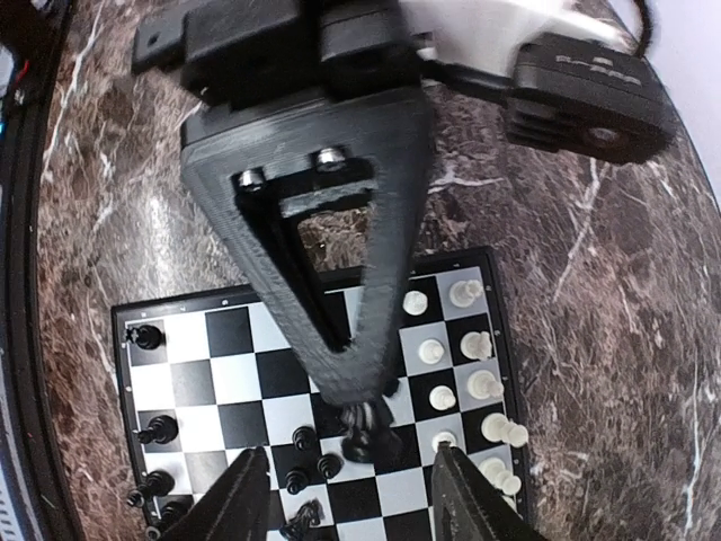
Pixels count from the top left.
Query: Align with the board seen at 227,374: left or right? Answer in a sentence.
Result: The board seen at 227,374 is positioned to the gripper's left.
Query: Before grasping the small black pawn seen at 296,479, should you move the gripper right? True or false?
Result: False
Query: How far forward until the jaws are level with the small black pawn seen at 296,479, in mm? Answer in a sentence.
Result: The approach depth from the fingertips to the small black pawn seen at 296,479 is about 80 mm.
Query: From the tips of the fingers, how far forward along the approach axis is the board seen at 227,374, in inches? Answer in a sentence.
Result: The approach-axis offset between the TCP and the board seen at 227,374 is 4.9 in.
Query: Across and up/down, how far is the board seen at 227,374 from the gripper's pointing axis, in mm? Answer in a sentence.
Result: To center the board seen at 227,374 on the tool axis, the gripper moves 82 mm to the left and 78 mm down.
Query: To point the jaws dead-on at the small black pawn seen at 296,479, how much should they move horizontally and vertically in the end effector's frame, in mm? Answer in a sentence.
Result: Aligning the claw with the small black pawn seen at 296,479 in the end effector's frame takes 35 mm to the left and 127 mm down.
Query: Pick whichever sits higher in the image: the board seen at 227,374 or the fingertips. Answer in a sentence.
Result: In the image, the board seen at 227,374 appears higher than the fingertips.
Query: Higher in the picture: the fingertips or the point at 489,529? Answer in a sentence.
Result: The fingertips are higher in the picture.
